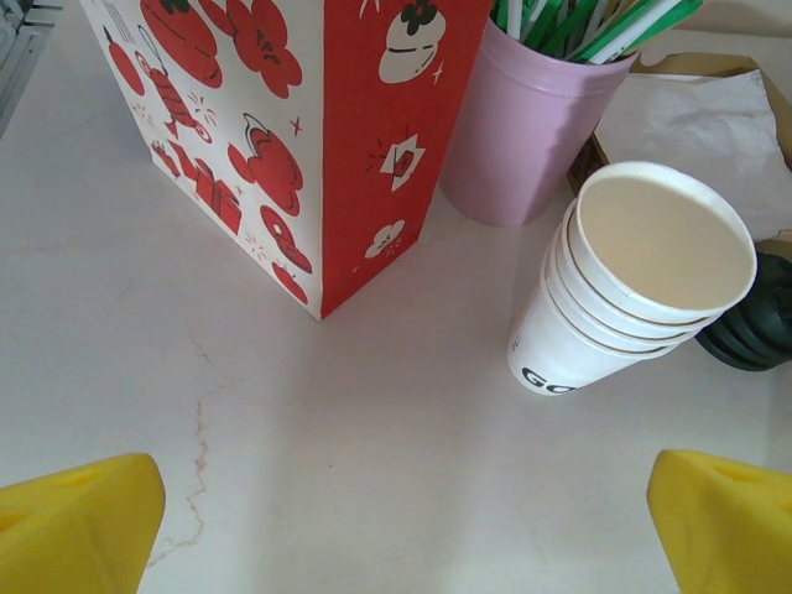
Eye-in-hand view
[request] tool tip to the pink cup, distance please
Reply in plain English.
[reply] Straight-line range from the fingertips to the pink cup: 11.2 inches.
